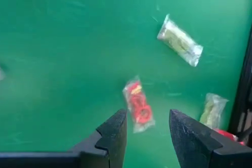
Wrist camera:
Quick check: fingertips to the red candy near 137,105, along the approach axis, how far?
Approximately 10.9 centimeters.
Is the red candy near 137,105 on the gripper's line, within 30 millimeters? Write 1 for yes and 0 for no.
0
